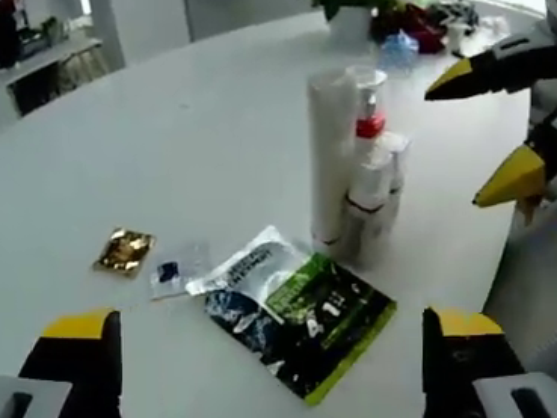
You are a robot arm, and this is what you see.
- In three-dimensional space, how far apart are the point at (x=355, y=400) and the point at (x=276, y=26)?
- Around 135.9 centimeters, point to point.
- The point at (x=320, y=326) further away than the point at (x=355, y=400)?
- Yes.
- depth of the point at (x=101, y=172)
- Maybe 46.0 centimeters.
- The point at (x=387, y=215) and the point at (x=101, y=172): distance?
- They're about 43.0 centimeters apart.
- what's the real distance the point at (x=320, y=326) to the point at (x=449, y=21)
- ~118.6 centimeters
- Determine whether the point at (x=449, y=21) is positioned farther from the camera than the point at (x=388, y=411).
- Yes.
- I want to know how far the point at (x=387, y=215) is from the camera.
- I'd say 26.7 centimeters.
